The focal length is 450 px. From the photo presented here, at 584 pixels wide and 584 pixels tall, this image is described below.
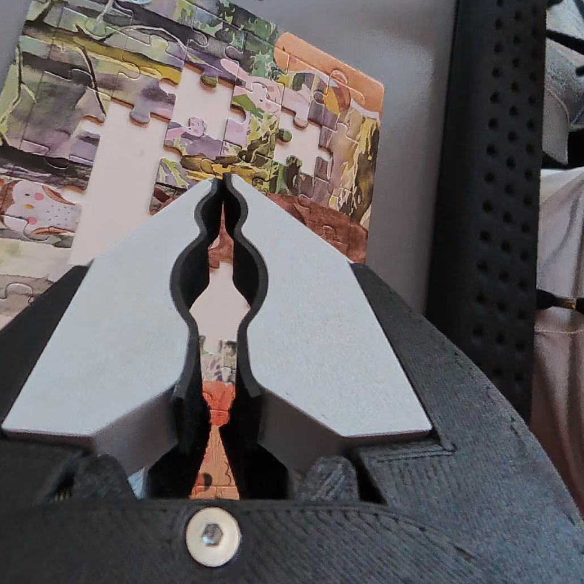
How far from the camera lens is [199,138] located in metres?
0.222

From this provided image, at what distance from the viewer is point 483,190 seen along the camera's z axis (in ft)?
1.081

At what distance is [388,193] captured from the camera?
1.003ft

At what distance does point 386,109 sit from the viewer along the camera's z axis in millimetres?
305

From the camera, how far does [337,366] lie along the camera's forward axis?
3.10 inches

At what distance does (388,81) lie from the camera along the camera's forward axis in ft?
1.005
